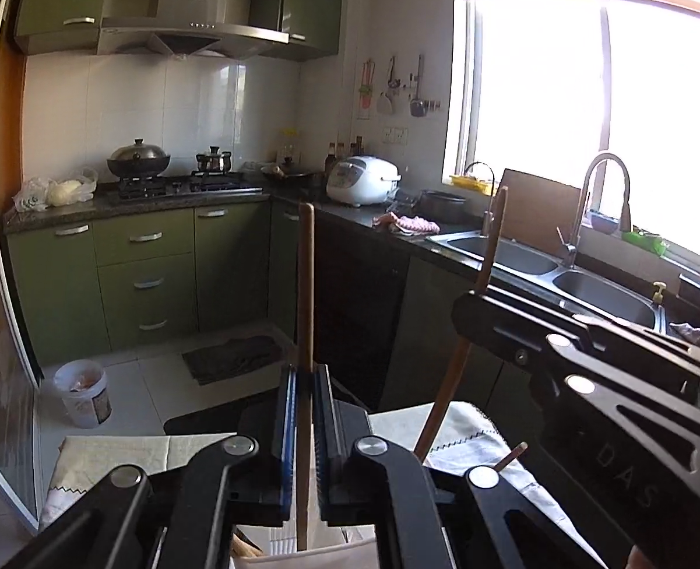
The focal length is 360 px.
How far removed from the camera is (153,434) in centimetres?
117.6

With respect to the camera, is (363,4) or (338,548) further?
(363,4)

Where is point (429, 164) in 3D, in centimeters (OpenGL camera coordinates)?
(39.5, 57.2, -163.8)

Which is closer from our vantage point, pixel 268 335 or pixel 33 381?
pixel 33 381

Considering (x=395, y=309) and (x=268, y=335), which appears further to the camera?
(x=268, y=335)

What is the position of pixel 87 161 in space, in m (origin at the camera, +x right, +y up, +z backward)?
(-1.359, 0.670, -1.441)

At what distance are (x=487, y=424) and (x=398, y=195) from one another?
133.5cm

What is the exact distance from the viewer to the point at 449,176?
5.226ft

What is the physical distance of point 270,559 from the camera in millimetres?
148

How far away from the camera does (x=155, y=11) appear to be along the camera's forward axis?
1195 millimetres

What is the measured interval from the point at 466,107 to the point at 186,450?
173.2cm

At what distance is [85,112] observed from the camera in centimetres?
134.2

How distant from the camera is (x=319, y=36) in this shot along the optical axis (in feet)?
5.530

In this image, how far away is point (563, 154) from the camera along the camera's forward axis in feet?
4.045

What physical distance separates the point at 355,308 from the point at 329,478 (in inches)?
50.71

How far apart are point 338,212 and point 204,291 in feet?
2.570

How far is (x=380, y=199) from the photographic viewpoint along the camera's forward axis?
1.549m

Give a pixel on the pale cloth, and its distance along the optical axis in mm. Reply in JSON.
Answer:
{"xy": [119, 455], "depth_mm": 334}
